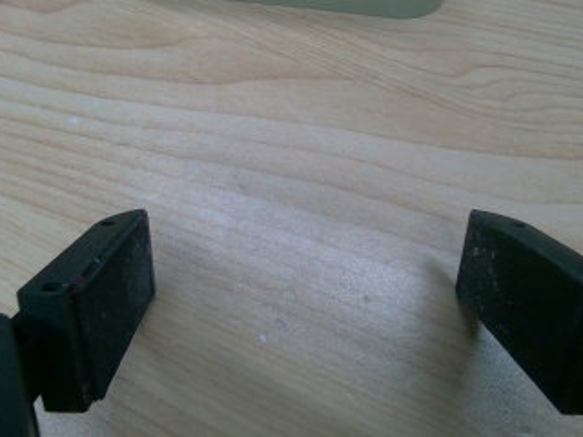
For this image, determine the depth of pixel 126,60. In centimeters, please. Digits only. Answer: 13.8
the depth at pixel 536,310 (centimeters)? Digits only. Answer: 7.1
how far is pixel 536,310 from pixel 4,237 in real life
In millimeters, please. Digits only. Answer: 128
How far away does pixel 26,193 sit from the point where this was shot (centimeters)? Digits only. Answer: 11.2
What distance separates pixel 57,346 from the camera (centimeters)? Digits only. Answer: 6.0
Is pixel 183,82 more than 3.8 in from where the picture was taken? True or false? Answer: true
